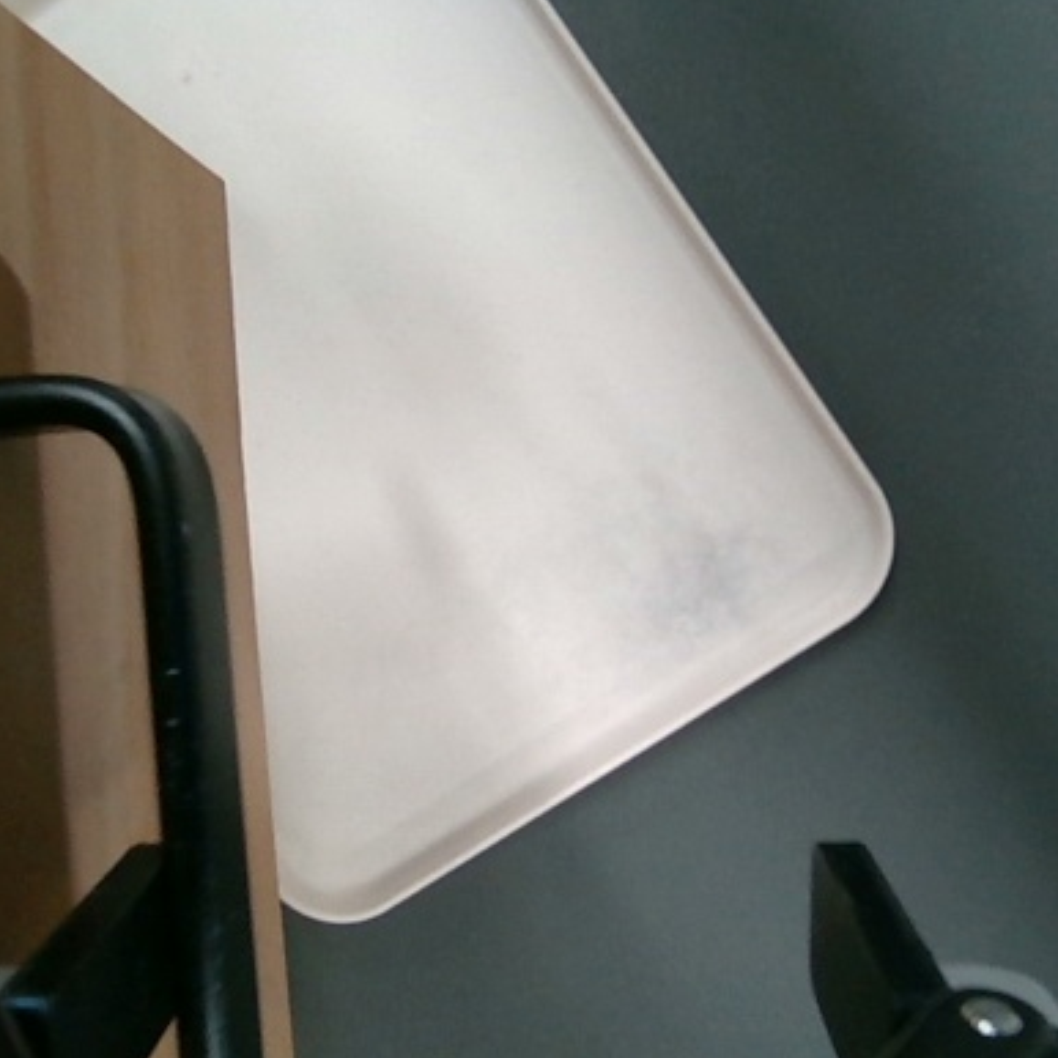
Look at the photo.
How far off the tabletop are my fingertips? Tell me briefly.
The tips are 9.3 in up.
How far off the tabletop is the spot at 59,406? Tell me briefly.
It's 10.2 in up.
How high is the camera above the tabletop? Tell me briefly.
It's 15.3 in up.
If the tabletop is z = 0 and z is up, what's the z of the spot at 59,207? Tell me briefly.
Its height is 8.9 in.
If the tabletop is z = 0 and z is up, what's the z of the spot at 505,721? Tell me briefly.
Its height is 0.0 in.
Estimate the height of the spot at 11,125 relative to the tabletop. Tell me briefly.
Its height is 9.3 in.
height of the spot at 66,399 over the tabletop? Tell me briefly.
Its height is 10.2 in.
